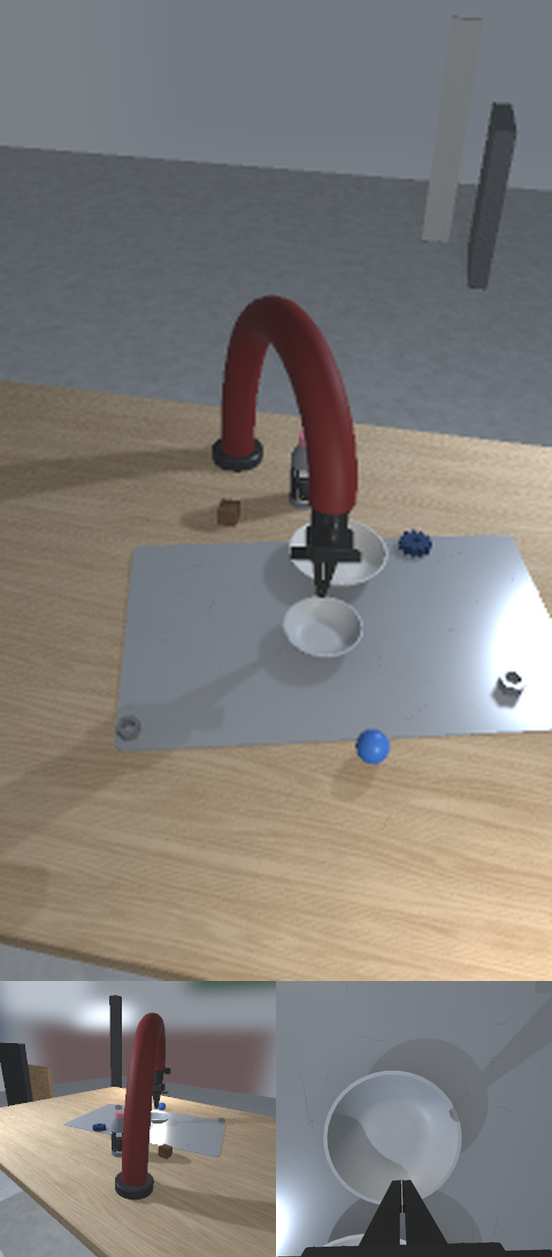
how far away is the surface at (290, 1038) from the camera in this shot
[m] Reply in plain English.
The surface at (290, 1038) sits about 0.18 m away.

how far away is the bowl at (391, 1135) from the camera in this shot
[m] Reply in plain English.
The bowl at (391, 1135) sits about 0.19 m away.

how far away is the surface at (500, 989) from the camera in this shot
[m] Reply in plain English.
The surface at (500, 989) sits about 0.19 m away.

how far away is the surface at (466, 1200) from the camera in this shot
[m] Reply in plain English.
The surface at (466, 1200) sits about 0.21 m away.

